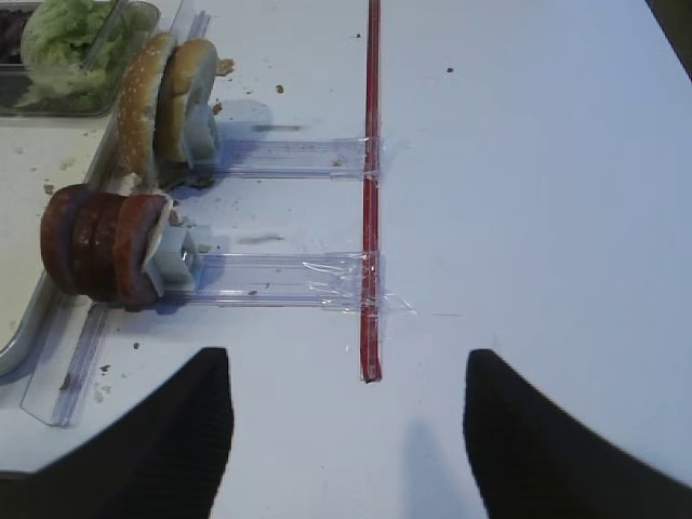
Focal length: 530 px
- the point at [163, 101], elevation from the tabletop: 7.5 centimetres.
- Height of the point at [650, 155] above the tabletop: 0.0 centimetres.
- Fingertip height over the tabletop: 16.8 centimetres.
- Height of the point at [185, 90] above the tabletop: 7.9 centimetres.
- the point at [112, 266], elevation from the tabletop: 5.0 centimetres.
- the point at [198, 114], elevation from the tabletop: 5.0 centimetres.
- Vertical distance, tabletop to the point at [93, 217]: 6.0 centimetres.
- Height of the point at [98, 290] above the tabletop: 3.5 centimetres.
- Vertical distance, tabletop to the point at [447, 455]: 0.0 centimetres.
